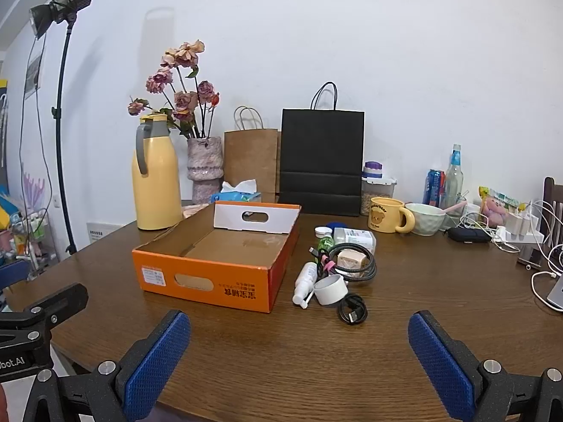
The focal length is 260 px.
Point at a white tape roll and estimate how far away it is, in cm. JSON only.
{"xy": [331, 290], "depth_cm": 34.5}
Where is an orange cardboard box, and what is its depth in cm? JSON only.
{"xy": [226, 255], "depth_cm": 50.5}
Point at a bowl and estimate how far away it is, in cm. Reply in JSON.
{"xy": [428, 216], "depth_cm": 61.9}
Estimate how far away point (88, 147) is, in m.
0.976
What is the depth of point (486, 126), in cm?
72.1
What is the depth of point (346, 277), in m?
0.399
